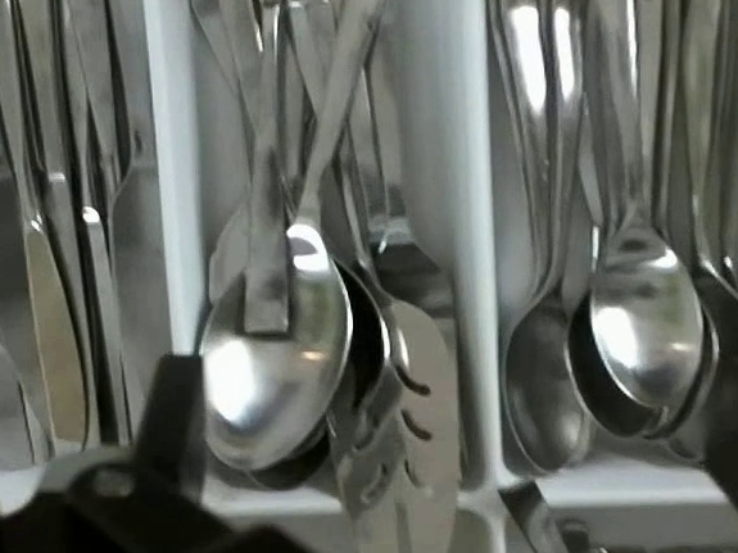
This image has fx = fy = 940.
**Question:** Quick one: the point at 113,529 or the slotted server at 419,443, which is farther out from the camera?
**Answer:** slotted server at 419,443

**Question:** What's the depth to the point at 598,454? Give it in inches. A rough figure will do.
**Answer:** 15

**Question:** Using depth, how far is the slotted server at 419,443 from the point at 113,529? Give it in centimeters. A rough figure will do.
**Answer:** 27

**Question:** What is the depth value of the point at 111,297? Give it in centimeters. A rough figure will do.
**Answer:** 39

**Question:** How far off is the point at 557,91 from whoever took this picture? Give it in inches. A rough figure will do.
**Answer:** 15

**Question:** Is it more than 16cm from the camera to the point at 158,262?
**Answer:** Yes

